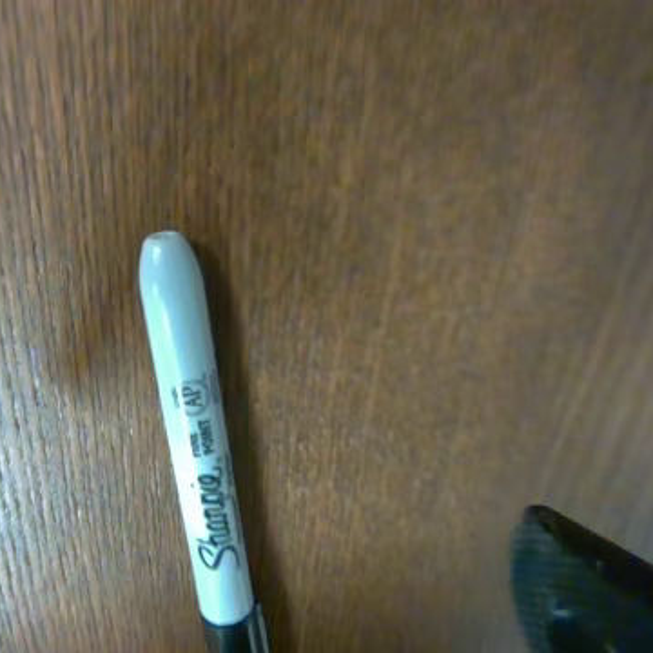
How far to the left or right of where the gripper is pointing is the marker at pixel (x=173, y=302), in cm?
Approximately 1.3cm to the left.
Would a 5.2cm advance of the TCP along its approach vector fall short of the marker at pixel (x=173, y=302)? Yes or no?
no
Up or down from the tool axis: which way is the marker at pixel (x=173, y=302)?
The gripper should go up.
